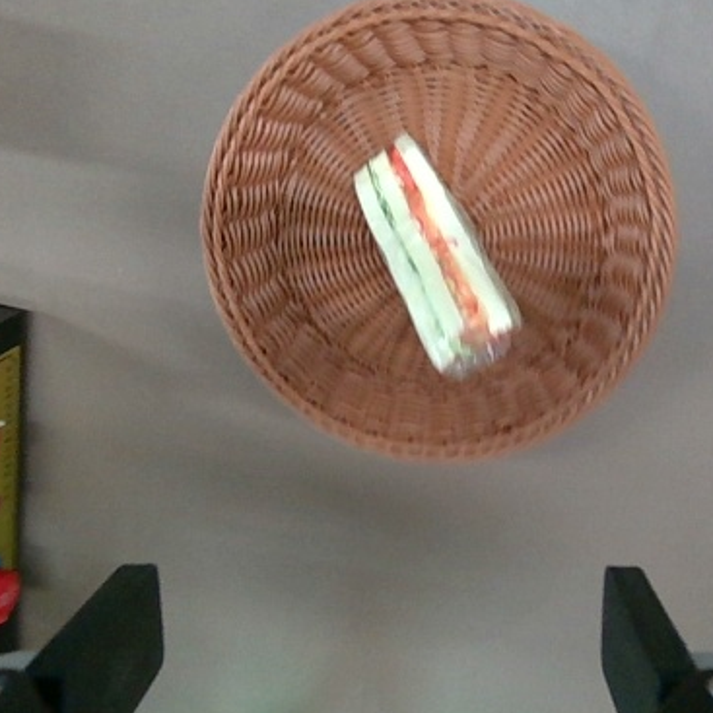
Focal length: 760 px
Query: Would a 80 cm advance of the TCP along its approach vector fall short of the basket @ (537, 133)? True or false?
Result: false
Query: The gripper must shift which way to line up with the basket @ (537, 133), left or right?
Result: right
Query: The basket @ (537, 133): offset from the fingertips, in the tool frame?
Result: right: 7.4 cm, up: 12.7 cm, forward: 34.5 cm
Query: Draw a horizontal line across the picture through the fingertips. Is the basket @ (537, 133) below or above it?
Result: above
